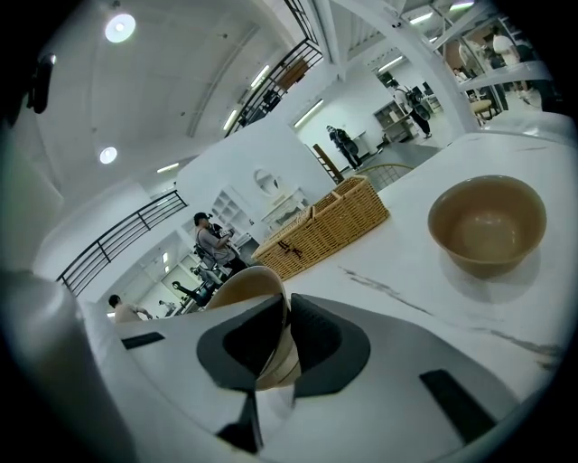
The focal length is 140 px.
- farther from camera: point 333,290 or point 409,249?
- Point 333,290.
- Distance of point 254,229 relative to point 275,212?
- approx 74 centimetres
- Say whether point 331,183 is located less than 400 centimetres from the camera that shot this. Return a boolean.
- True
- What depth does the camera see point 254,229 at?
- 299 centimetres, roughly.
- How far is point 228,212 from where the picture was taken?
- Looks like 333 centimetres.
